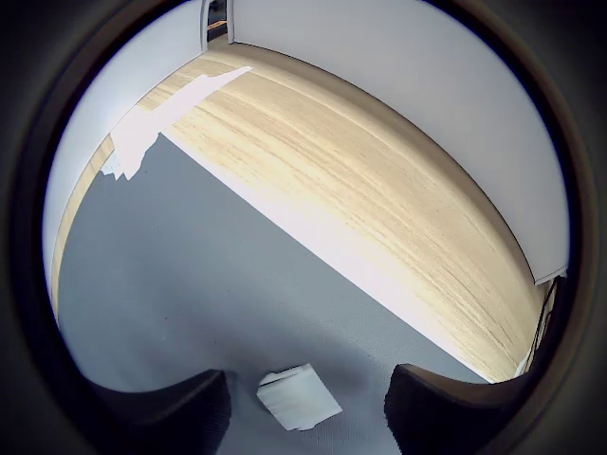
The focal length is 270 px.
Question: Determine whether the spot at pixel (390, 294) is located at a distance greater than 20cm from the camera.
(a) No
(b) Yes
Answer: (a)

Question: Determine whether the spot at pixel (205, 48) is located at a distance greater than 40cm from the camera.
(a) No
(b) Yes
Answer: (a)

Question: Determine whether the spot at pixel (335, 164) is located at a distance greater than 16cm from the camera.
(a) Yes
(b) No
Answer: (b)

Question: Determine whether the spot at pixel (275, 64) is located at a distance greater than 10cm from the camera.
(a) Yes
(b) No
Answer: (a)

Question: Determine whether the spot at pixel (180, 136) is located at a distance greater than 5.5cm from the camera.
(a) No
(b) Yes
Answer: (b)

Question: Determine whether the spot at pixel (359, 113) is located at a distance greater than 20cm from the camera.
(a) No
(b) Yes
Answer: (a)

